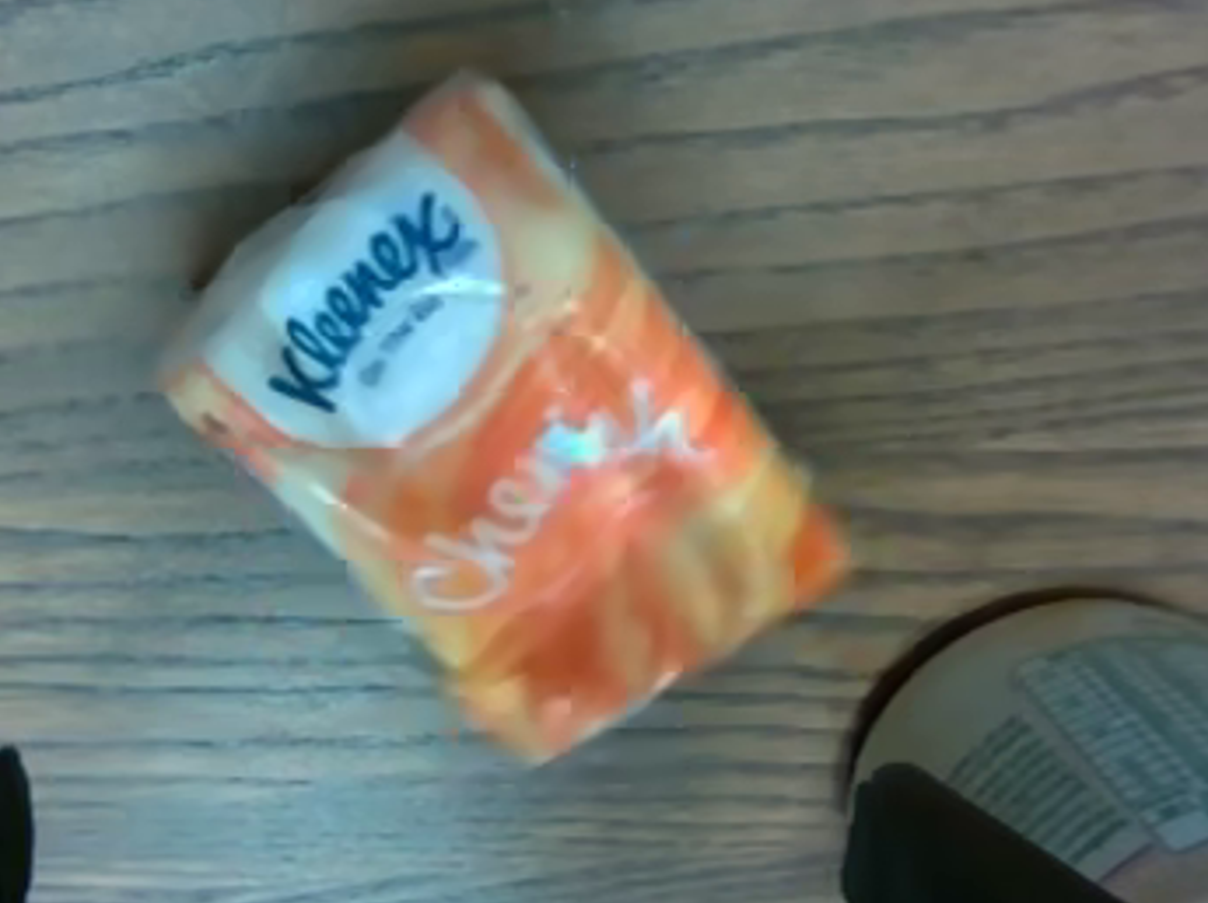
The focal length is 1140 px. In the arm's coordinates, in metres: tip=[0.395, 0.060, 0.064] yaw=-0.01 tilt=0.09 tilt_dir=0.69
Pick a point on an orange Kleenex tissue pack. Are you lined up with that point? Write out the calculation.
Orange Kleenex tissue pack: at (512, 421)
Going straight down, the gripper lands at: (423, 565)
Error right in the image ≈ 0.010 m
Error up in the image ≈ 0.018 m
Image right, in the arm's axes = (cos(yaw), sin(yaw)) = (cos(-0.01), sin(-0.01)) = (1.000, -0.010)
Image up, in the arm's axes = (-sin(yaw), cos(yaw)) = (0.010, 1.000)
Move = error right · image right + error up · image up = 0.010 · (1.000, -0.010) + 0.018 · (0.010, 1.000) = (0.010, 0.018) m
New position = tip + move = (0.395, 0.060) + (0.010, 0.018) = (0.405, 0.078) m
Length of the move = √(0.010² + 0.018²) = 0.021 m
Lined up (within 0.02 m)? 0.021 ≥ 0.02, so no
